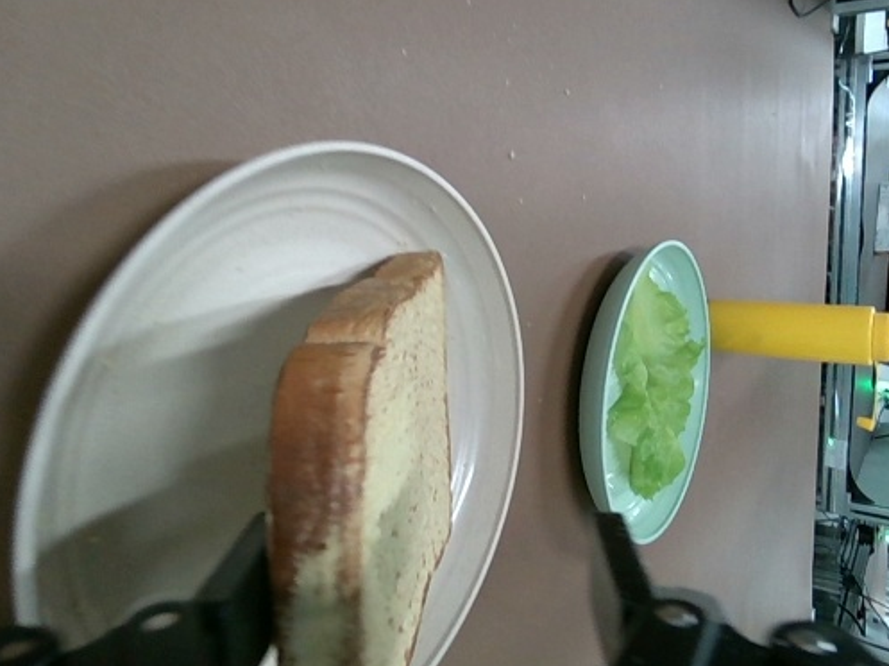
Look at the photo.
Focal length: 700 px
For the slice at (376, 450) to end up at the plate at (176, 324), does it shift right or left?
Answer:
Left
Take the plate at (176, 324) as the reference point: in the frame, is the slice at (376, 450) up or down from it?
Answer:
Down
